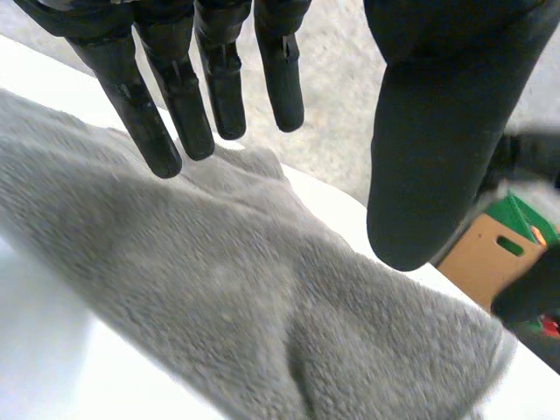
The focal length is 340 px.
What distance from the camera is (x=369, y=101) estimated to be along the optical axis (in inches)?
32.19

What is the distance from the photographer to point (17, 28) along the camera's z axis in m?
0.519

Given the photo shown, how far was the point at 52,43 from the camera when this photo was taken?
0.544 metres

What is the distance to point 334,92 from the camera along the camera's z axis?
77.3 centimetres

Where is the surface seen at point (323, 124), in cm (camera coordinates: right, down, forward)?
(9.9, -20.7, 80.4)

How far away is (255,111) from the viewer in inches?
28.61

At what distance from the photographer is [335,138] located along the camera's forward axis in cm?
83.6

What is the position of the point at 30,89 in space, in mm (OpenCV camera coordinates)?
(-323, -159, 439)

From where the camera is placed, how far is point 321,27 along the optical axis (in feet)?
2.263

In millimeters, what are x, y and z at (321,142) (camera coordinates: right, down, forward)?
(98, -170, 827)

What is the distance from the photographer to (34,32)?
1.737 feet

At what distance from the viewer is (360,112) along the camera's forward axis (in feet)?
2.708
